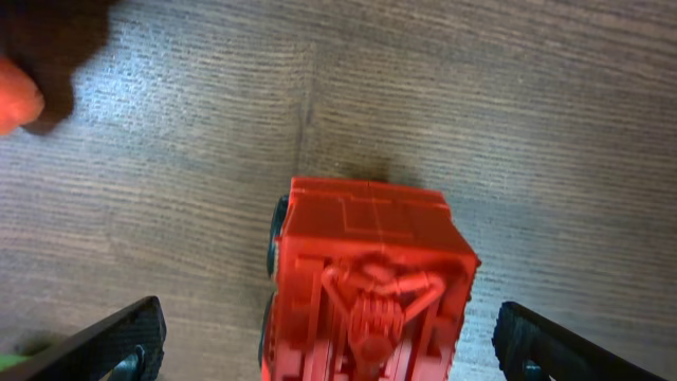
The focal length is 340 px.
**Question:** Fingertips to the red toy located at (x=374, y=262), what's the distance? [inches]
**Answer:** 1.1 inches.

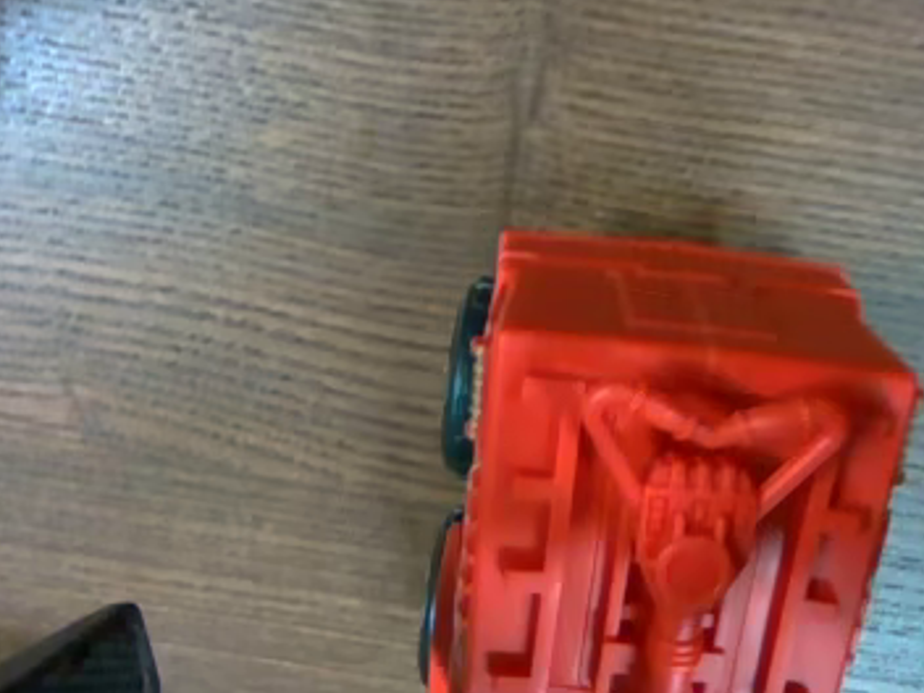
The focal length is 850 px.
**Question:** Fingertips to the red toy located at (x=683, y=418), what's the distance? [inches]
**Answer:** 1.2 inches.

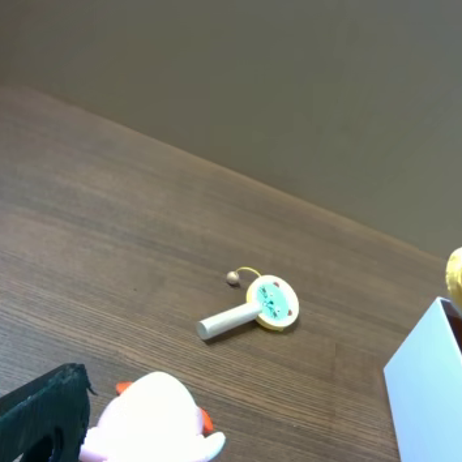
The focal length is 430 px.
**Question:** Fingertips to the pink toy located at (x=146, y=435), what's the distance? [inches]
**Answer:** 5.8 inches.

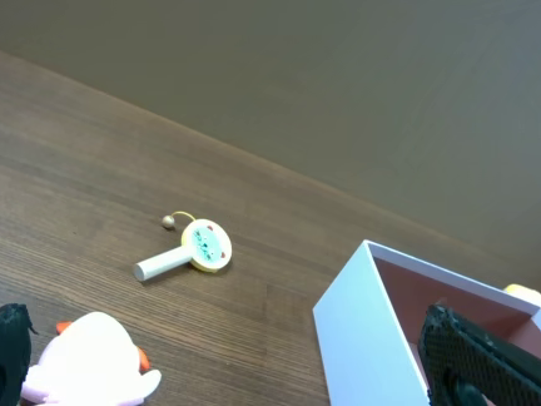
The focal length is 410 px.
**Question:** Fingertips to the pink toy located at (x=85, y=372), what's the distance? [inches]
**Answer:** 5.8 inches.

